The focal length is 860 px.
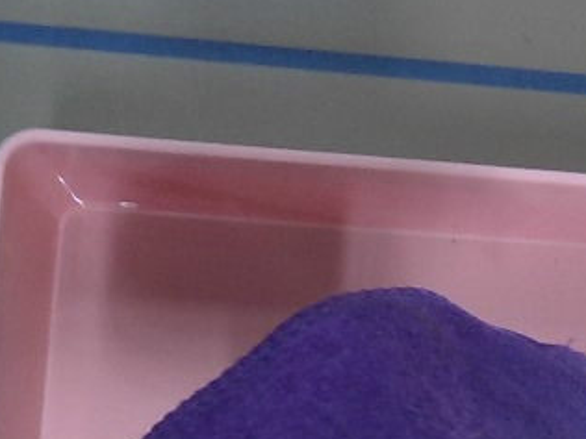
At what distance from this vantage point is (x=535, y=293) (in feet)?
1.33

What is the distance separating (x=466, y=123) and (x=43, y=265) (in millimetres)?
206

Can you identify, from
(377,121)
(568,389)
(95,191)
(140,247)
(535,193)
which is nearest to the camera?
(568,389)

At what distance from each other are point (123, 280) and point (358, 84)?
0.14 metres

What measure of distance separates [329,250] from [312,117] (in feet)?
0.21

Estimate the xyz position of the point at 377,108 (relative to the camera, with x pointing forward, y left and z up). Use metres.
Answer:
(0.409, -0.039, 0.052)

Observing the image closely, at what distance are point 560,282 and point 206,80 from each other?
189mm

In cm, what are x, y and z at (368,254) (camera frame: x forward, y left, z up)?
(39.7, -3.4, -1.6)

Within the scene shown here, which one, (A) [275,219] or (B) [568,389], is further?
(A) [275,219]

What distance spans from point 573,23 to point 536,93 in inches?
1.57

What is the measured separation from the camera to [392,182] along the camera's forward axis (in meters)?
0.32

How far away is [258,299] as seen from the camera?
15.25 inches

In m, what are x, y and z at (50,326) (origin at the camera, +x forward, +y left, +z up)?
(0.371, 0.107, -0.048)

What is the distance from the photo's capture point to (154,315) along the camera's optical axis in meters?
0.38

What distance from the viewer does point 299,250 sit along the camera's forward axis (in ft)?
1.29

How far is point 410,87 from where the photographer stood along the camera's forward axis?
41.3 cm

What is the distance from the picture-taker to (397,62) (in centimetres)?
41.4

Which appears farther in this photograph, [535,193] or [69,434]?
[69,434]

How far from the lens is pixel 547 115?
42.1 cm

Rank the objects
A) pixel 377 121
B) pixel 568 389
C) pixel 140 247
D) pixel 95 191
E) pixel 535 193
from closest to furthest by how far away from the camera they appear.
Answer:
pixel 568 389 → pixel 535 193 → pixel 95 191 → pixel 140 247 → pixel 377 121

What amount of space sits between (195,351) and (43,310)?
70 mm

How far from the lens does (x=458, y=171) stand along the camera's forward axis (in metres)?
0.30

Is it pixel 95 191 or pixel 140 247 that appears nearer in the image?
pixel 95 191
